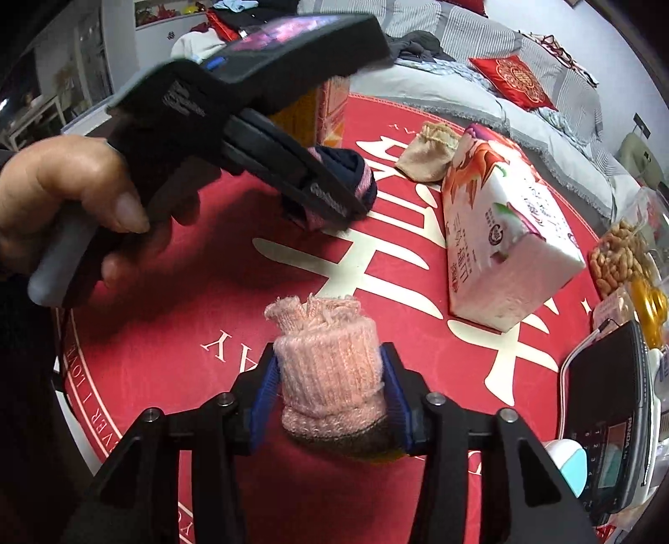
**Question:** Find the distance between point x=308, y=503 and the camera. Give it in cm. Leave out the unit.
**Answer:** 10

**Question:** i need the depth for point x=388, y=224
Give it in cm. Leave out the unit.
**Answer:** 21

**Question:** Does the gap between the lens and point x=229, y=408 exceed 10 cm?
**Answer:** No.

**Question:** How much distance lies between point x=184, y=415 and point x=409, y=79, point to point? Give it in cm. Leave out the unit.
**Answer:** 116

